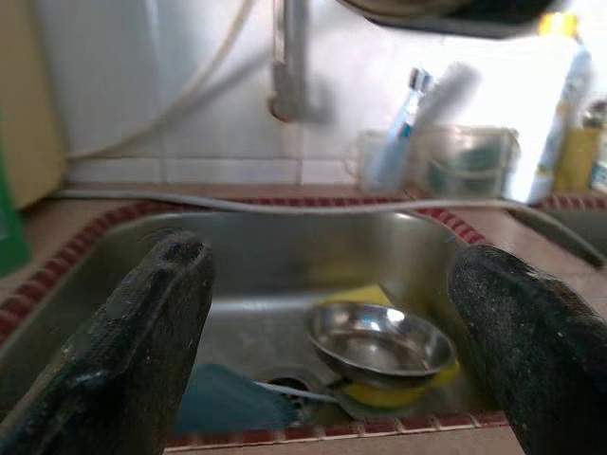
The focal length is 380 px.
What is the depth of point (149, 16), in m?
0.46
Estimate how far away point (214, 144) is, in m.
0.53
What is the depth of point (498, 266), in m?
0.08
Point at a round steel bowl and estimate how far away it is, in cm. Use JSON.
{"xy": [376, 345], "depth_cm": 40.1}
